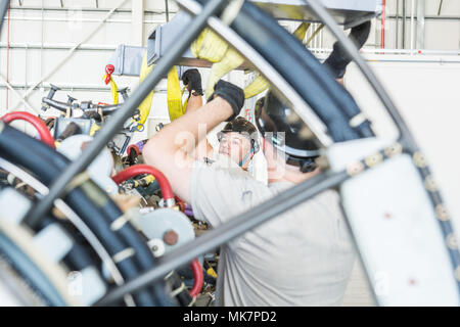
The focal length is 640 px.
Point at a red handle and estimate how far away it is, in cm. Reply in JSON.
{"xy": [145, 171], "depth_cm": 210.0}
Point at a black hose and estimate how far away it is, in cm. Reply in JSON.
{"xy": [138, 249], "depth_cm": 142.8}
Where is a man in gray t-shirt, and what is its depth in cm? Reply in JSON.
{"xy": [227, 193], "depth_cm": 201.4}
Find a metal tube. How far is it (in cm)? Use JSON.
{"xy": [229, 231], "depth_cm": 135.3}
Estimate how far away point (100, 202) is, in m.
1.431
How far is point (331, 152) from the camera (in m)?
1.383
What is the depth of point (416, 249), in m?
1.377
